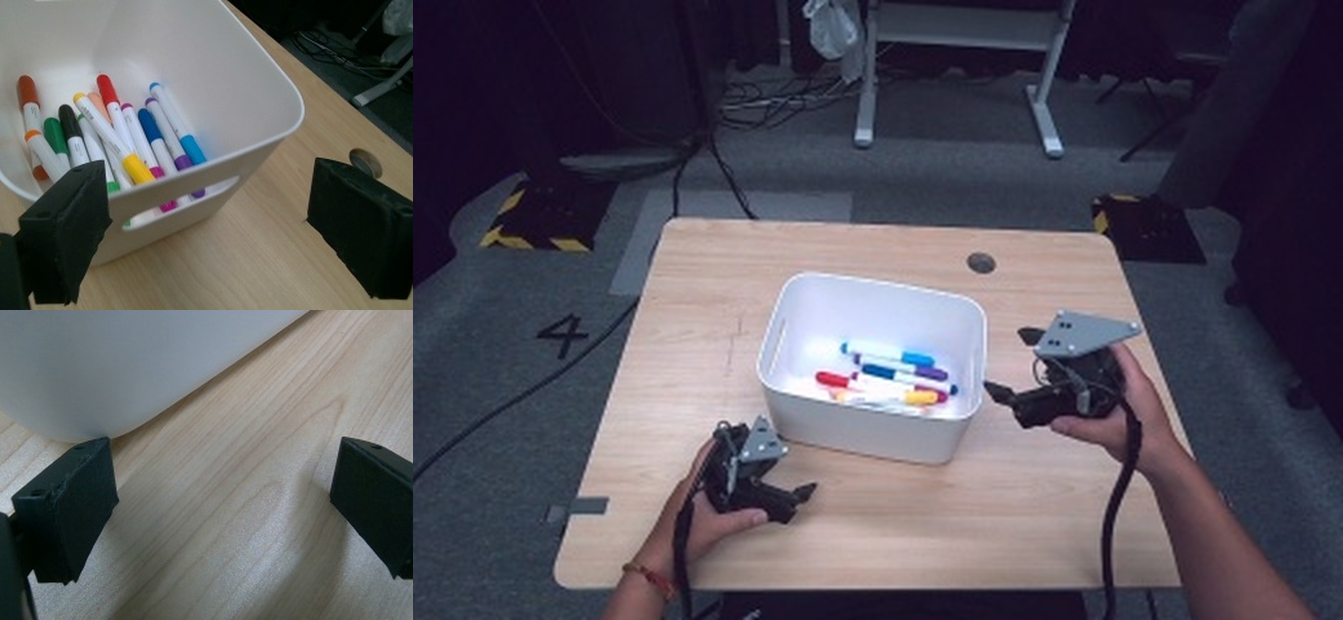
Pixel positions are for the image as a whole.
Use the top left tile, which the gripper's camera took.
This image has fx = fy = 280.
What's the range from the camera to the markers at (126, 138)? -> 28.0 centimetres
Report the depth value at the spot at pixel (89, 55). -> 33.3 centimetres
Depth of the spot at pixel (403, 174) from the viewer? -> 40.6 centimetres
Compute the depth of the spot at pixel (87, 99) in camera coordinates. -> 27.5 centimetres
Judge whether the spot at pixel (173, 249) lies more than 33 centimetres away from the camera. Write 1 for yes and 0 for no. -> 0
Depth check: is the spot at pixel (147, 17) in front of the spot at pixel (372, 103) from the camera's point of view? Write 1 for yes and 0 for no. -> 1
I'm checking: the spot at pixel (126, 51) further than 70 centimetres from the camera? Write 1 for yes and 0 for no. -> 0
